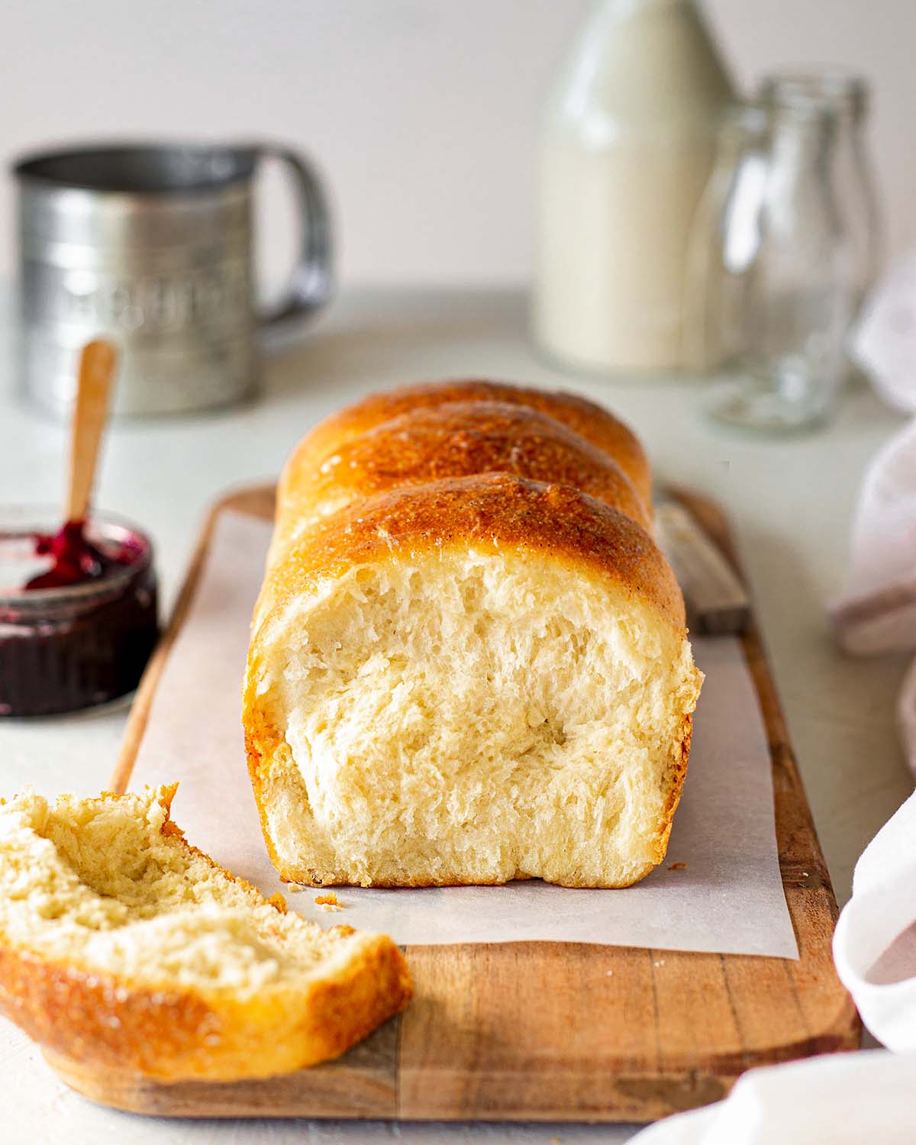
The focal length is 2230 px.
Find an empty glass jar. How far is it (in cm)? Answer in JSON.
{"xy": [774, 267], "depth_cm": 92.4}
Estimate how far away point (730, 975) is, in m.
0.545
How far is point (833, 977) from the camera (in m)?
0.544
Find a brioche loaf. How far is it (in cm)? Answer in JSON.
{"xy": [466, 654], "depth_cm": 58.1}
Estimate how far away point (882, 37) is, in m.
1.127
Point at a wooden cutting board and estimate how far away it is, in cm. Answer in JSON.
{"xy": [552, 991], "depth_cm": 53.9}
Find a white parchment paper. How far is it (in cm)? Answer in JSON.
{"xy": [515, 911], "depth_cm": 57.2}
